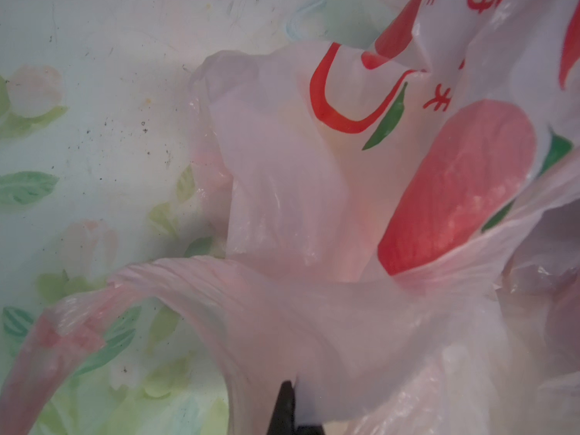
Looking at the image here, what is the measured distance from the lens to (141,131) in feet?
0.750

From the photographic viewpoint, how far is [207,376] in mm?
183

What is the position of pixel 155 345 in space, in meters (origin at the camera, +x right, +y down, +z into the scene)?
(-0.098, 0.088, 0.183)

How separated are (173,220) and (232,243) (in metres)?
0.050

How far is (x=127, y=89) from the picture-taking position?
23.8 centimetres

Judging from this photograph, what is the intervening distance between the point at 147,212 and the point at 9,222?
0.092 meters

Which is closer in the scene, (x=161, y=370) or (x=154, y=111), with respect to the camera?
(x=161, y=370)

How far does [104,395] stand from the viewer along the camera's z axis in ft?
0.556

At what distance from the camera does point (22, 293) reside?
0.180 metres

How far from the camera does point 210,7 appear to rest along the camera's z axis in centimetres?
27.8

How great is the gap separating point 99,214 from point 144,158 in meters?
0.054

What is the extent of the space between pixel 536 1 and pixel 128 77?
27.3 cm

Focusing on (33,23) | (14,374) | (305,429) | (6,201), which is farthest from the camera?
(33,23)

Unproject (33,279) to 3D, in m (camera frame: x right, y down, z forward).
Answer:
(-0.182, 0.041, 0.183)

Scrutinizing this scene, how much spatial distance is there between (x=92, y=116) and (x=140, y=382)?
7.92 inches

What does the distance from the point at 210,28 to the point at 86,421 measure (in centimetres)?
32.2

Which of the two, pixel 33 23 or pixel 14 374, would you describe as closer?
pixel 14 374

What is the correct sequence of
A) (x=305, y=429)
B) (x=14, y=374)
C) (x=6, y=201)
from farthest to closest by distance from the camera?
1. (x=6, y=201)
2. (x=14, y=374)
3. (x=305, y=429)

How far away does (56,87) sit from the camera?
0.227 metres

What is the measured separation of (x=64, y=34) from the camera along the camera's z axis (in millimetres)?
242

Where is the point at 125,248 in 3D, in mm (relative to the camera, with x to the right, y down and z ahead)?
(-126, 23, 199)

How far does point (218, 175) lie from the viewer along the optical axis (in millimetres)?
228

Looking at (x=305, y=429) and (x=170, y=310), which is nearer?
(x=305, y=429)
